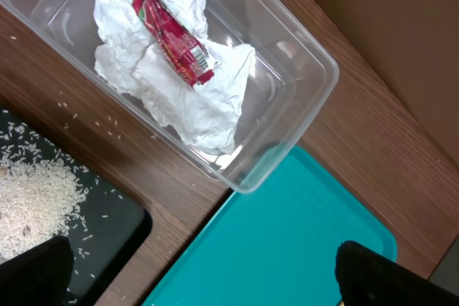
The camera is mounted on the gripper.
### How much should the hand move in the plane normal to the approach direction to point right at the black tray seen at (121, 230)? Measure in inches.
left by 4.5 in, down by 7.3 in

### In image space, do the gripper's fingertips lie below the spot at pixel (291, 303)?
no

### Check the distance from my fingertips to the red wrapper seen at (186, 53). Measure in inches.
11.5 in

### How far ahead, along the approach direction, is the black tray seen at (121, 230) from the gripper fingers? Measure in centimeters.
21.9 cm

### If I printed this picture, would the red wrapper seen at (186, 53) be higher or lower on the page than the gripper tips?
higher

